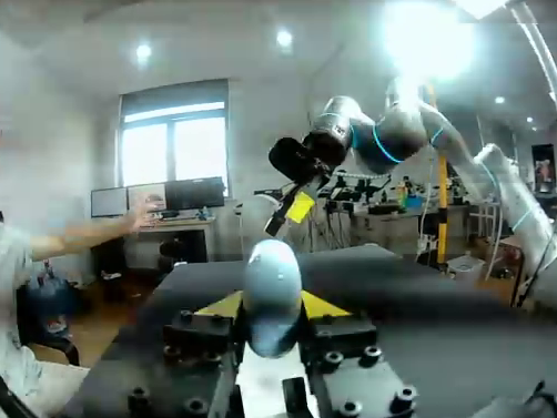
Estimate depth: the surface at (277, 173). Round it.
282 centimeters
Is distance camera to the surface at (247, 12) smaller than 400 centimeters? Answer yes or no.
Yes
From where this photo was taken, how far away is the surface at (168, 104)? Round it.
258 centimeters
